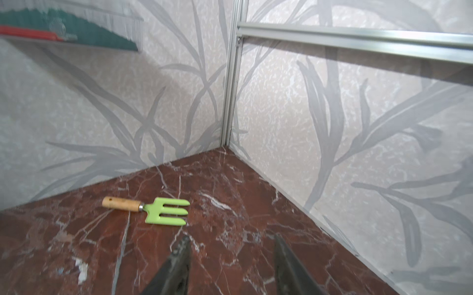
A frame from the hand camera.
fingertip distance (the green garden fork):
364 millimeters
